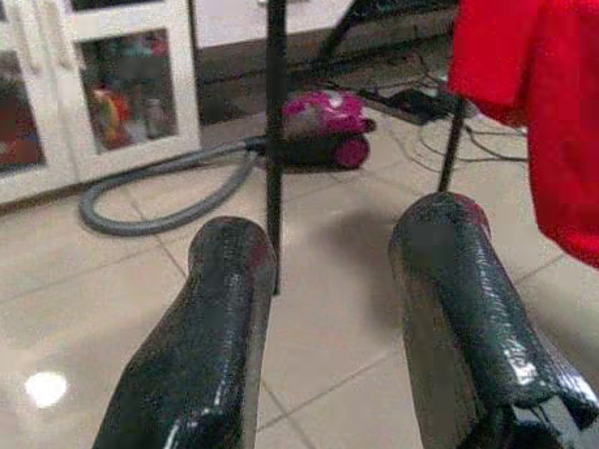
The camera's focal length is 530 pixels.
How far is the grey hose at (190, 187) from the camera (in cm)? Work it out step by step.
Real size ≈ 45.7 cm
Opposite edges: (83, 220), (251, 170)
Size in the image = √((251 - 83)² + (220 - 170)²) = 175 px
Distance = focal length · real size / size in the image = 530 · 45.7 / 175 = 138.4 cm
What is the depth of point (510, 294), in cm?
7.1
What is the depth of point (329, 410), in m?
0.897
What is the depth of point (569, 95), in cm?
44.0
